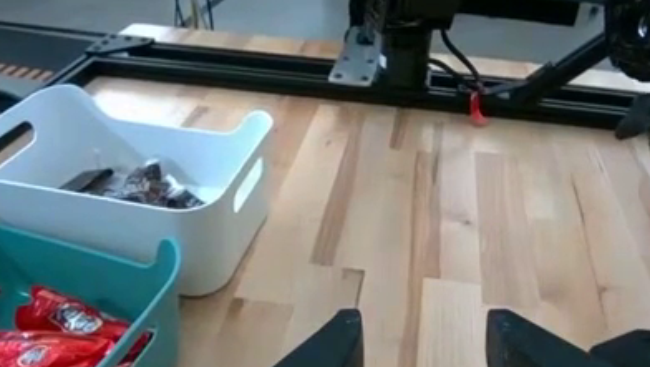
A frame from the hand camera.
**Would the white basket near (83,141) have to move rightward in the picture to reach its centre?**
Yes

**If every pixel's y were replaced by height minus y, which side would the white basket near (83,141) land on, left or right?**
Left

